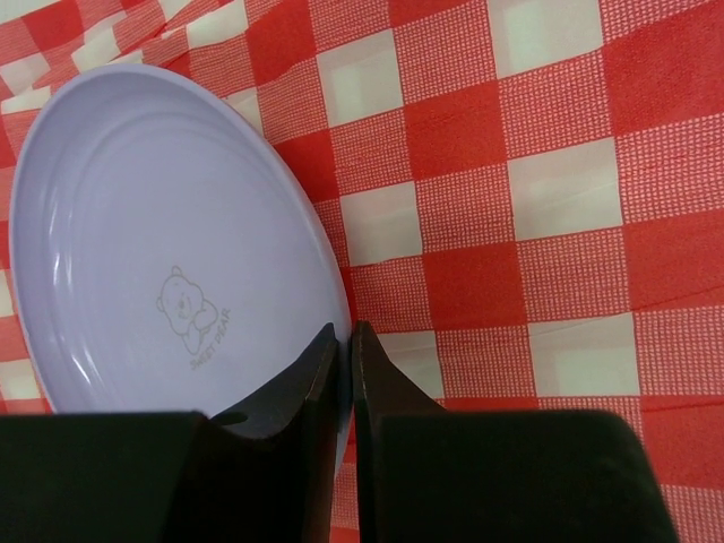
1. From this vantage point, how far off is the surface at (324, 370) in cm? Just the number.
10.1
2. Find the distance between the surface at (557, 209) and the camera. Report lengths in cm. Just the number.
14.5
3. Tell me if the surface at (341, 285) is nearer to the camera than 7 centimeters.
No
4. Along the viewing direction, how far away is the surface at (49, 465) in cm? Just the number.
3.2
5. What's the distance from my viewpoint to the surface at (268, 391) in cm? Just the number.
8.9
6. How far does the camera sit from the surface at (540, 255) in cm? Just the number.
14.9
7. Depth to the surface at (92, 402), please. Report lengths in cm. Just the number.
23.0
